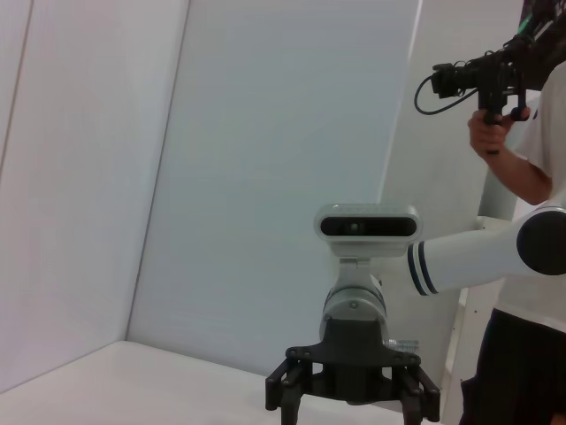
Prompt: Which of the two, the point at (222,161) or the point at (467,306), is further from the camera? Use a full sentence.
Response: Checking the point at (222,161) against the point at (467,306), the farther from the camera turns out to be the point at (467,306).

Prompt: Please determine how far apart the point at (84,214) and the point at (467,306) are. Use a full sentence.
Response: From the point at (84,214) to the point at (467,306) it is 146.9 centimeters.

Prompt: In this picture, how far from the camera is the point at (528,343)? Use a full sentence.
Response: From where the picture was taken, the point at (528,343) is about 111.5 centimeters away.

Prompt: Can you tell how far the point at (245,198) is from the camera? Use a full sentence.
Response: The point at (245,198) has a depth from the camera of 91.2 centimeters.

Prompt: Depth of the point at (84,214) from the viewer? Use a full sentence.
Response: The image puts the point at (84,214) at a depth of 75.2 centimeters.

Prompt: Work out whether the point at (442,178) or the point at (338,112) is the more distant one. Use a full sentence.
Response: Measured from the camera, the farther of the point at (442,178) and the point at (338,112) is the point at (442,178).

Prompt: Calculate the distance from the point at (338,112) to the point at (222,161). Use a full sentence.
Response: The point at (222,161) lies at a distance from the point at (338,112) of about 21.1 centimeters.

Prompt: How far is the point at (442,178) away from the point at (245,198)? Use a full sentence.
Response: The distance of the point at (442,178) from the point at (245,198) is about 116.0 centimeters.

